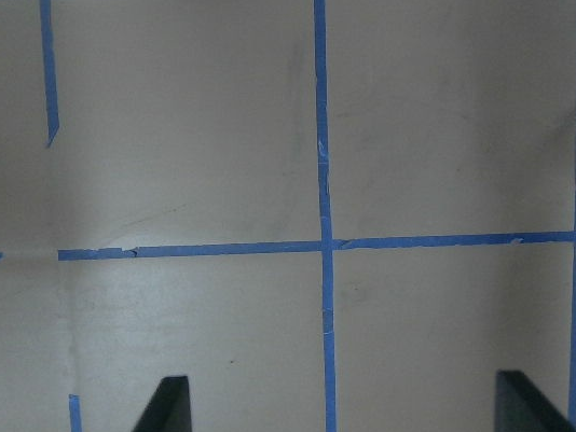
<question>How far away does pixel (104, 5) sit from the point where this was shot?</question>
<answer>444 mm</answer>
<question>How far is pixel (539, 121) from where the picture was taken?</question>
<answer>452 mm</answer>
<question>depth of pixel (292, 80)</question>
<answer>450 mm</answer>
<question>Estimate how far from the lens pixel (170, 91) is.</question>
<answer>453 mm</answer>
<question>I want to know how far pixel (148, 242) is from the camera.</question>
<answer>472 mm</answer>
